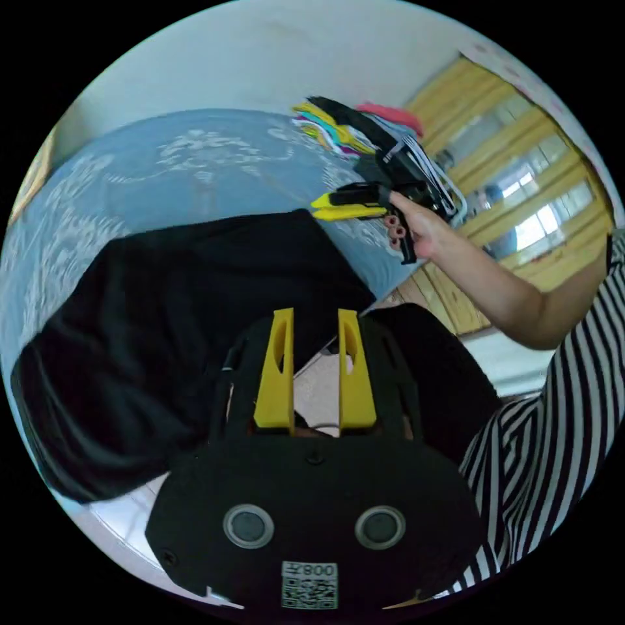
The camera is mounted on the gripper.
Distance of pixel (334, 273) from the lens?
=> 32.7 cm
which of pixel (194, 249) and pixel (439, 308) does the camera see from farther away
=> pixel (439, 308)
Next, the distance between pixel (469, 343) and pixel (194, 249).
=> 217.5 cm
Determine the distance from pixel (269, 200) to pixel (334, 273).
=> 22.8 cm
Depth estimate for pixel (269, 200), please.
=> 35.2 cm
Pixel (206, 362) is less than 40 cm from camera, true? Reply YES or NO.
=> YES
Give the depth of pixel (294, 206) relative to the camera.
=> 37.8 cm
